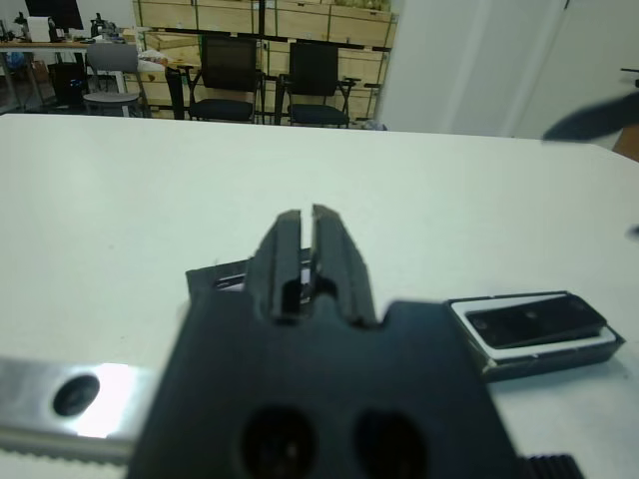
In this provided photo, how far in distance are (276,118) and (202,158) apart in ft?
7.04

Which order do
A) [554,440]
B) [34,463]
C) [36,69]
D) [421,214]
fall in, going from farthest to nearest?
[36,69], [421,214], [554,440], [34,463]

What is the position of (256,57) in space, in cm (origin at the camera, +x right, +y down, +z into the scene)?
(-34.7, -139.1, 222.4)

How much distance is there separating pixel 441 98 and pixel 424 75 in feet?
0.81

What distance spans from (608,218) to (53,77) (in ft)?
14.95

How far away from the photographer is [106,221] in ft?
0.93

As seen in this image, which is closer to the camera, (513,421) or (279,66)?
(513,421)

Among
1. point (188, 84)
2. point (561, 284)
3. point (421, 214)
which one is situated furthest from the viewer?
point (188, 84)

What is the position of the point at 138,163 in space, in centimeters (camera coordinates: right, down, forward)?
(-22.8, -10.9, 41.0)

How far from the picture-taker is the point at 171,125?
0.58 metres

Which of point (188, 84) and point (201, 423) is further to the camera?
point (188, 84)

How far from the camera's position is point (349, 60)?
8.217 feet

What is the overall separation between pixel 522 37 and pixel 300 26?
5.667ft

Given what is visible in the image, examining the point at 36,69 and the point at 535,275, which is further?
the point at 36,69

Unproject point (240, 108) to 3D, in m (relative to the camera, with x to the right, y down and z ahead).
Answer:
(-0.455, -0.978, 2.165)

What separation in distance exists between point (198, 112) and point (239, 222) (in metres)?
2.05

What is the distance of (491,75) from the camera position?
2.38 metres

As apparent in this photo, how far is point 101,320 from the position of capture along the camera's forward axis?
188 millimetres

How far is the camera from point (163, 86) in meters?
2.33

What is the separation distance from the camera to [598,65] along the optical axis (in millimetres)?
1838

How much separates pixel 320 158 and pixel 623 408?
42.9cm

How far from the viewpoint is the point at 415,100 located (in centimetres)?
259.9

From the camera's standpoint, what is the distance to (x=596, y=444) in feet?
0.47
